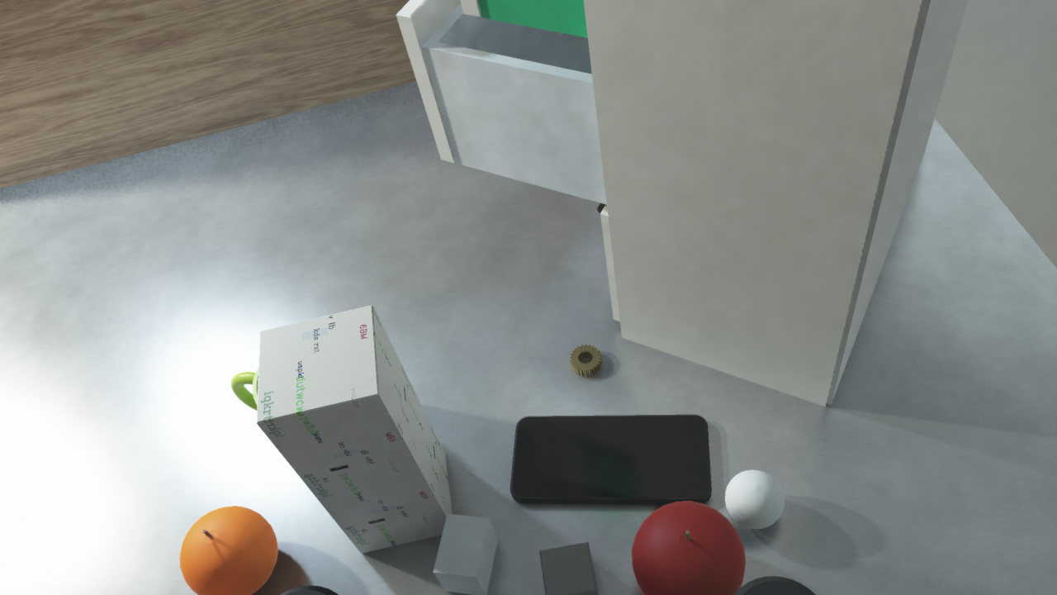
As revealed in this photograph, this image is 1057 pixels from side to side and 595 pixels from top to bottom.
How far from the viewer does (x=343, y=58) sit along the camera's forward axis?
36.60 inches

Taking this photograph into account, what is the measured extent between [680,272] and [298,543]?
1.146 ft

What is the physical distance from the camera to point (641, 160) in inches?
21.16

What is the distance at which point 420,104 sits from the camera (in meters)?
0.944

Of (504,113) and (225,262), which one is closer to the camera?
(504,113)

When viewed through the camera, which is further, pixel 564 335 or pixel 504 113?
pixel 564 335

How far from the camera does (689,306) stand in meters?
0.631

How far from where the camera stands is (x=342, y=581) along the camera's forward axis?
0.618m

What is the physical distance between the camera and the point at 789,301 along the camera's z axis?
572 millimetres

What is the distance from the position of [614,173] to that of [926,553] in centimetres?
32.8

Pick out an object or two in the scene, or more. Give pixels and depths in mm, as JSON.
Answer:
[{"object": "block", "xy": [466, 554], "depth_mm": 577}, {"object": "phone", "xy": [611, 459], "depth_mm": 636}]

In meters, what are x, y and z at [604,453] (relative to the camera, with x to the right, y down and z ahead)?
(0.057, 0.117, 0.640)

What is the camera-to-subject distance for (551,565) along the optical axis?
22.33 inches

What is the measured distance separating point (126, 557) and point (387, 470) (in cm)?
26.4

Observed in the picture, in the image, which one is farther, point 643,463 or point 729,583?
point 643,463

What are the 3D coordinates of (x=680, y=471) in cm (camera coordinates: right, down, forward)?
(11.1, 12.7, 62.2)

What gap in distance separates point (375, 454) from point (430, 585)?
0.137m

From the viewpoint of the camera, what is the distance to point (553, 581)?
0.560 meters
